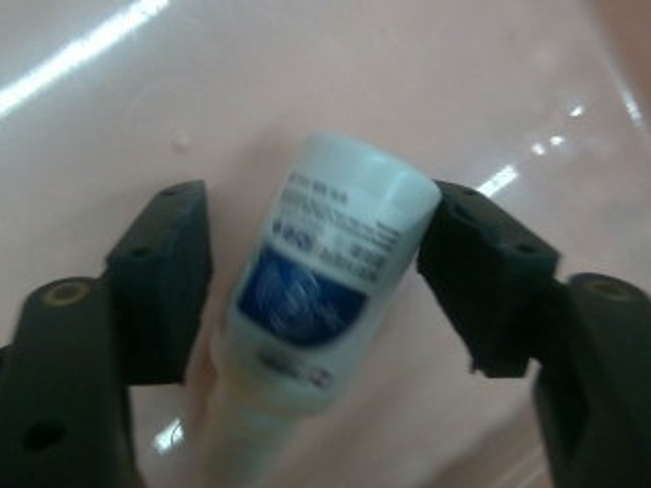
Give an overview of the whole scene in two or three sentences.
A white bottle with a blue area on its label lies at an angle on a pale, shiny surface. Black gripper fingers sit on either side of it, and bright reflections show on the surface around it.

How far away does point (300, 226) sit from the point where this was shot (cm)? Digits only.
8

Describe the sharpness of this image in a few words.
Blurry and slightly grainy.

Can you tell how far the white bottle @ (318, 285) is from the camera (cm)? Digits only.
8

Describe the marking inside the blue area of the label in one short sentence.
It has a pale, curved, swirling line design.

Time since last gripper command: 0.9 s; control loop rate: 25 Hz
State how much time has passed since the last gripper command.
0.9 s have passed since the last gripper command.

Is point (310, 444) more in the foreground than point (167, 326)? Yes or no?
No.

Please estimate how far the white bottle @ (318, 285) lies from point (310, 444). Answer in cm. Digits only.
6

